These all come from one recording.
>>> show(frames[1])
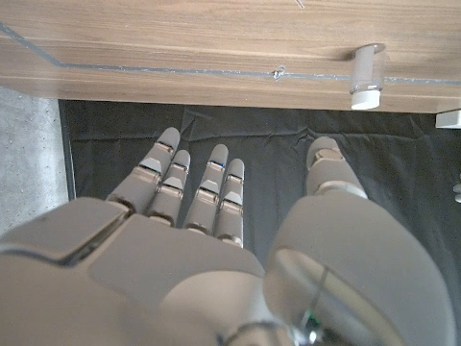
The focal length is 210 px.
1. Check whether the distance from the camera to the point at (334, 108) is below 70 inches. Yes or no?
yes
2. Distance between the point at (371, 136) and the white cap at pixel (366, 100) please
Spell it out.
nineteen inches
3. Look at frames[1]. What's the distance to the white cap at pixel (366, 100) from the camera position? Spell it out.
thirteen inches
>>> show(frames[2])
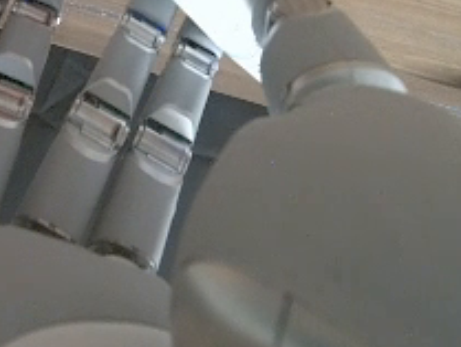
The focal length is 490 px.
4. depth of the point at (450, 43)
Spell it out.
twelve inches
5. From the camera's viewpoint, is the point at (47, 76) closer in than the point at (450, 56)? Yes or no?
no
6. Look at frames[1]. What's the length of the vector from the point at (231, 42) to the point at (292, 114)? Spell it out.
eighteen inches
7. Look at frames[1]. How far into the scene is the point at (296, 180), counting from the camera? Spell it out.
twenty-nine inches
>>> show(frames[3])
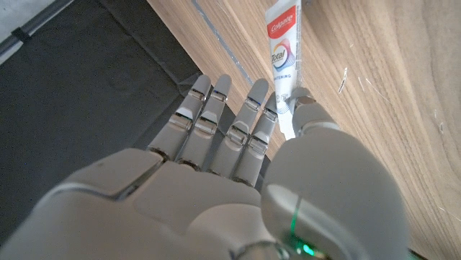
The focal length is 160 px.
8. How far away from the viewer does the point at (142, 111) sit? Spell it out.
twenty-one inches
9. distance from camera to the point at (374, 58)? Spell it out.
six inches
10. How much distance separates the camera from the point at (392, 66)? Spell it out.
six inches
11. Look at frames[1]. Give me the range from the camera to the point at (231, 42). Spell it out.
thirteen inches
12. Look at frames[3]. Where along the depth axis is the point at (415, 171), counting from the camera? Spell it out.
eight inches
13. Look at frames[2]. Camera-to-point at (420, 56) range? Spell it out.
thirteen inches
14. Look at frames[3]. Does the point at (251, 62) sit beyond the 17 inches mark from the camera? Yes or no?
no
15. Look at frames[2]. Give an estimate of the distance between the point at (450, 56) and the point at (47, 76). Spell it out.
nineteen inches
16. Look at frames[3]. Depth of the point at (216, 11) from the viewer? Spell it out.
eleven inches
